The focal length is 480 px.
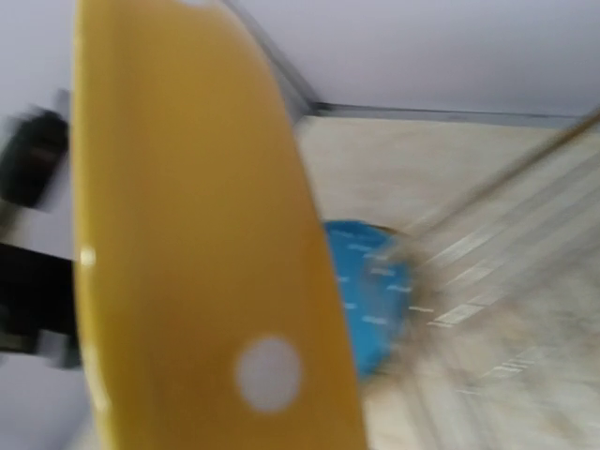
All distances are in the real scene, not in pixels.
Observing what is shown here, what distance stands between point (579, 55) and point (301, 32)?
369 mm

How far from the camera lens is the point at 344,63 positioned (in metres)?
0.64

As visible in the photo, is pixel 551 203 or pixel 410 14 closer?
pixel 551 203

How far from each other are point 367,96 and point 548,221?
0.36 m

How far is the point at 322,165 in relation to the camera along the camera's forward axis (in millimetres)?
658

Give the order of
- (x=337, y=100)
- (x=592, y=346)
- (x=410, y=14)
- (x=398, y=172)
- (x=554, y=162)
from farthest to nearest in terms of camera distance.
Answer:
(x=337, y=100), (x=398, y=172), (x=410, y=14), (x=554, y=162), (x=592, y=346)

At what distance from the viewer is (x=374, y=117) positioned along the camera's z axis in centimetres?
68.3

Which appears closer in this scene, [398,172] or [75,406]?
[398,172]

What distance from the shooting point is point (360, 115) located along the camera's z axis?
0.71 m

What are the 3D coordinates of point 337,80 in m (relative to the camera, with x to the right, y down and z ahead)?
(0.063, -0.214, 0.688)

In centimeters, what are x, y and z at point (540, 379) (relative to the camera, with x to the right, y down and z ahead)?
(17.9, 11.3, 31.8)

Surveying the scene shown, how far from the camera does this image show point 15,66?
20.76 inches

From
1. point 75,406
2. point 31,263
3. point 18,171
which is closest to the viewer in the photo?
point 18,171

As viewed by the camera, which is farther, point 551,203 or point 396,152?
point 396,152

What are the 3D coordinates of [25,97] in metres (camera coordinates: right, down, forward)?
(-0.340, -0.160, 0.545)

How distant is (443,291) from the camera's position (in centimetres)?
41.8

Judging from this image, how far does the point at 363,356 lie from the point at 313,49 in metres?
0.45

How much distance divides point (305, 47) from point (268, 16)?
68mm

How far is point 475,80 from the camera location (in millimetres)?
511

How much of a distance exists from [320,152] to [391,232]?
22.2 centimetres

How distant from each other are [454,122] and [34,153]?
48.0 centimetres

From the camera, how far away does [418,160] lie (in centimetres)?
54.4

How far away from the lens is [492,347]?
14.07 inches
